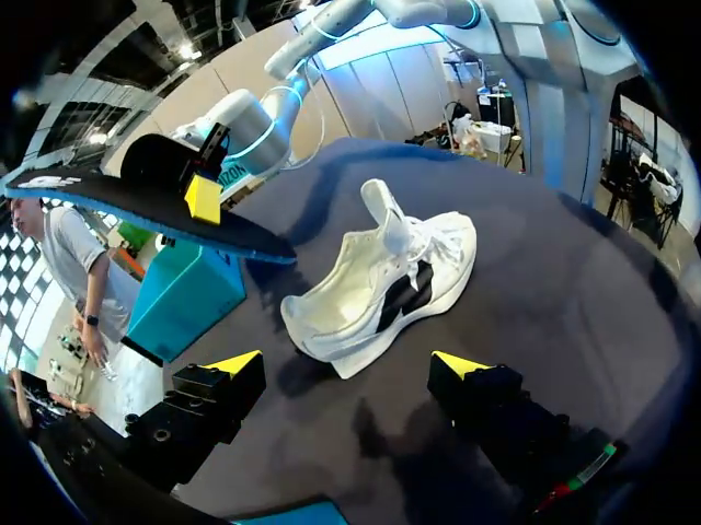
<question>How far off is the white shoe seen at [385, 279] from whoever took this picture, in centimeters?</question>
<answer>22.5cm.</answer>
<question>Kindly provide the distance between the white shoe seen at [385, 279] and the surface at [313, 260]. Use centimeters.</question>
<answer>25.2cm.</answer>
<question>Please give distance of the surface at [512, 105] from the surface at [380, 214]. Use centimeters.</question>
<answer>275.7cm.</answer>
